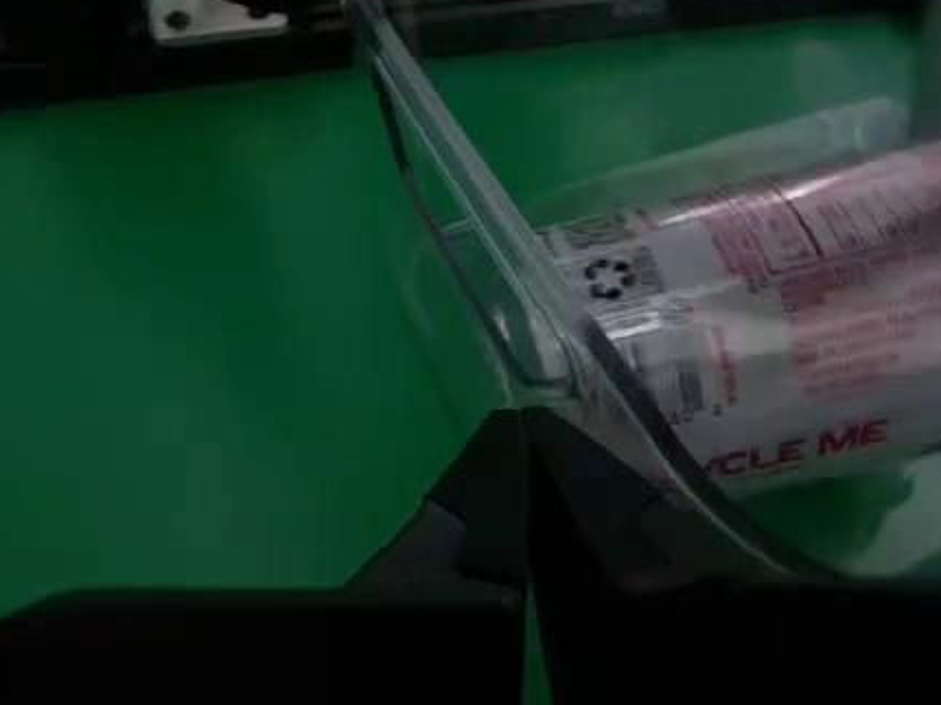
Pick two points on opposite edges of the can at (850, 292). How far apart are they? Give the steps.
Physical size ≈ 6.0 cm
Edge pixels: (822, 169), (888, 460)
Size in the image = √((888 − 822)² + (460 − 169)²) = 298 px
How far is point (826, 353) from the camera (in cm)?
12.8
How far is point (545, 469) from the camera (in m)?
0.08
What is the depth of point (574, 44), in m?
0.32
